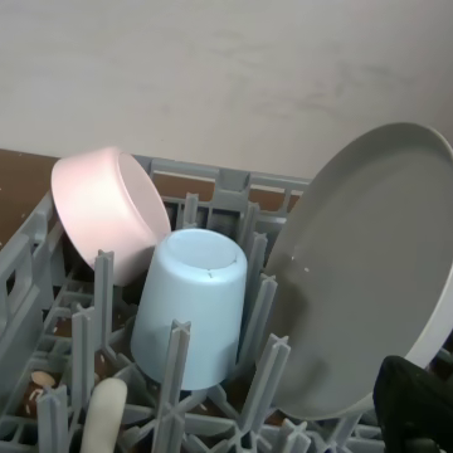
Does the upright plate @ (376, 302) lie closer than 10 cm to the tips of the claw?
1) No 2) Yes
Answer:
1
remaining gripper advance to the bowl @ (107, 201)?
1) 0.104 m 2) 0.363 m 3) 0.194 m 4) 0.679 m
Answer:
3
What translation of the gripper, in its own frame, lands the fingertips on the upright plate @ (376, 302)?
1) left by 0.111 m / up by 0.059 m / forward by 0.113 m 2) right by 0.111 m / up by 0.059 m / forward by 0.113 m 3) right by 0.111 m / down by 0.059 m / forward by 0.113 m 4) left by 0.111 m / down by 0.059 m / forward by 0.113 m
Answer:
3
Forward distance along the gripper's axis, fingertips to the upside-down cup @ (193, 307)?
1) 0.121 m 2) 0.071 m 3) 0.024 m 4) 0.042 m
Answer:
1
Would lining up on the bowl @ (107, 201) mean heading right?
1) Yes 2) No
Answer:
2
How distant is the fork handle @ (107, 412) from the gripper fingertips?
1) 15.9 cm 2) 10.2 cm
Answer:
1
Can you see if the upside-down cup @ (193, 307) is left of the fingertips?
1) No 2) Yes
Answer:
1
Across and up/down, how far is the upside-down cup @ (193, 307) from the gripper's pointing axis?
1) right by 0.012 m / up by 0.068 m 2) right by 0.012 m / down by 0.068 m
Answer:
2
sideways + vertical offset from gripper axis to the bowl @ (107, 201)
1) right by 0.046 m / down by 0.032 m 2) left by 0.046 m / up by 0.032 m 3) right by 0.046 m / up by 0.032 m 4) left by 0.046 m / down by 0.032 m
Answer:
4
